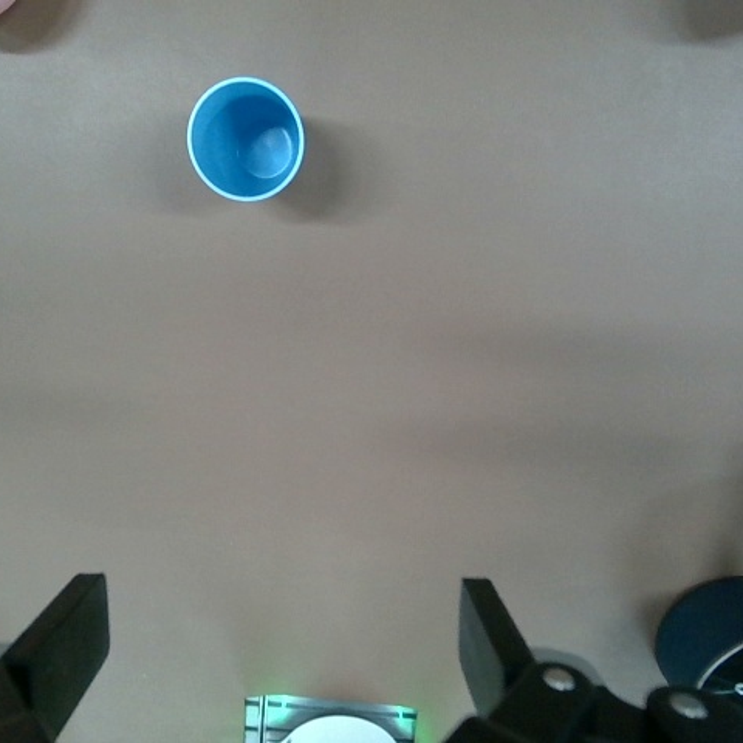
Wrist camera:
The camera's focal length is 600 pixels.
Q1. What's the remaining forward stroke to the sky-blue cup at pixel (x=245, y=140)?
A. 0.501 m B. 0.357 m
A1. B.

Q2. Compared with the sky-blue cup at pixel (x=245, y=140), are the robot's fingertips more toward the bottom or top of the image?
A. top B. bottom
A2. B.

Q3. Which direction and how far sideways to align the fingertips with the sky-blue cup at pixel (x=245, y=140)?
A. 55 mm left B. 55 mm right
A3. A.

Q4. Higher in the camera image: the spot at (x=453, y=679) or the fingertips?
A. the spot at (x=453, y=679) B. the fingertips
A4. B.

